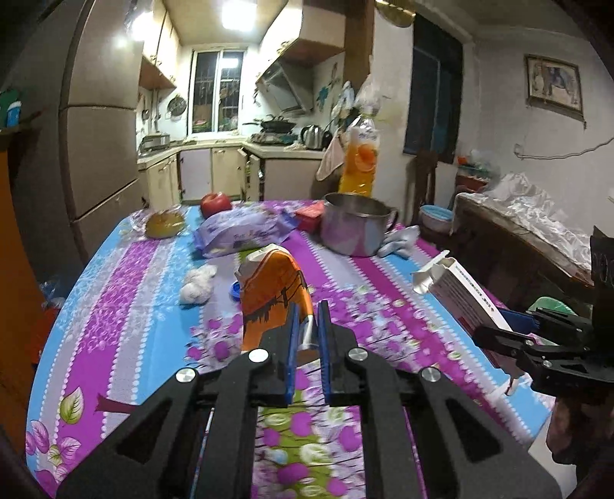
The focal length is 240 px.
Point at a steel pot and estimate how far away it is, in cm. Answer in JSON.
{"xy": [357, 222], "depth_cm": 40.9}
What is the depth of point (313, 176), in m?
1.640
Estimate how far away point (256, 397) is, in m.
0.061
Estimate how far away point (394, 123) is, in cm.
137.0
